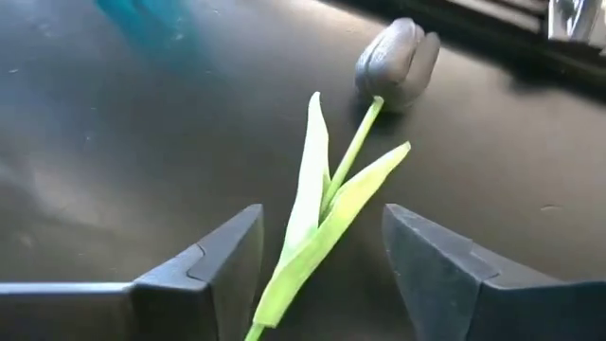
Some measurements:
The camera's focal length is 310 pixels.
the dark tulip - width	3.4 cm
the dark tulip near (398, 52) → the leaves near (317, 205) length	7.7 cm
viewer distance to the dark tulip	13.8 cm
